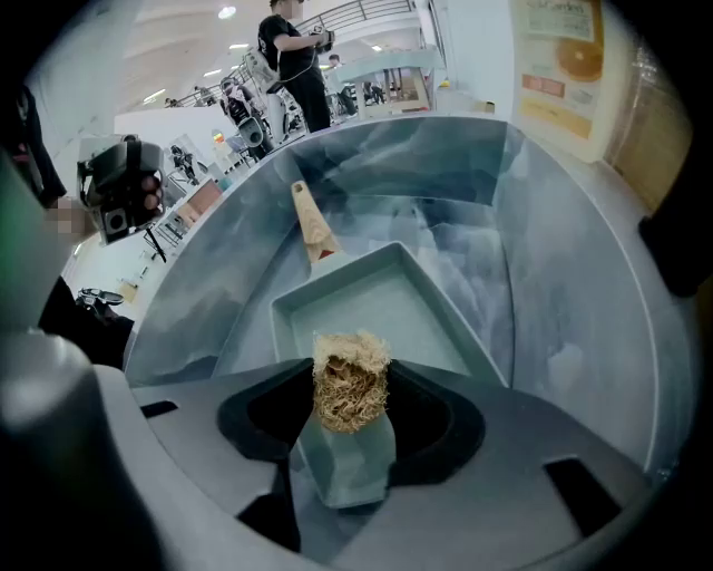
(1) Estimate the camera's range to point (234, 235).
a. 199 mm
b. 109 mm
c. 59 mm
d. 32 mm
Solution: a. 199 mm
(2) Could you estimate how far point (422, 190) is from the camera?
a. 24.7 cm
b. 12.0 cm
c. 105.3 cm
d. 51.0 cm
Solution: a. 24.7 cm
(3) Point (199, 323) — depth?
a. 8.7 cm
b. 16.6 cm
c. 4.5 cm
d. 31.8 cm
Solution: b. 16.6 cm
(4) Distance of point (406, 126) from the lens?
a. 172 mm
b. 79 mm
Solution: a. 172 mm
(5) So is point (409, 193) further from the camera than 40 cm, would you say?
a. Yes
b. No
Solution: b. No
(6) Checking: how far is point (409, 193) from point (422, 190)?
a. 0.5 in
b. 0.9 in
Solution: b. 0.9 in
